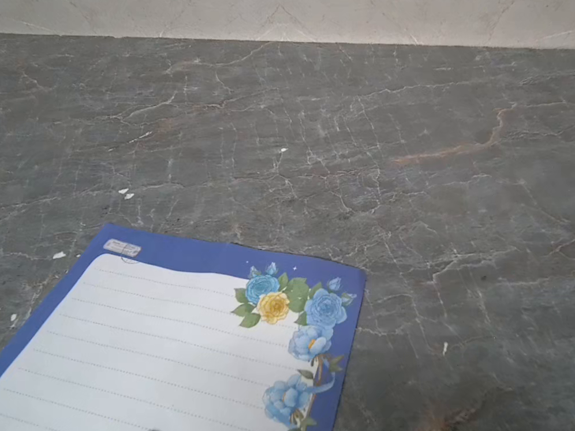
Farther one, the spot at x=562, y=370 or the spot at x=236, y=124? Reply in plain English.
Checking the spot at x=562, y=370 against the spot at x=236, y=124, the farther from the camera turns out to be the spot at x=236, y=124.
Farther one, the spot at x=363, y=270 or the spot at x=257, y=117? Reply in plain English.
Checking the spot at x=363, y=270 against the spot at x=257, y=117, the farther from the camera turns out to be the spot at x=257, y=117.
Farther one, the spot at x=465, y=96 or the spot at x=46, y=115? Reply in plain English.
Checking the spot at x=465, y=96 against the spot at x=46, y=115, the farther from the camera turns out to be the spot at x=46, y=115.
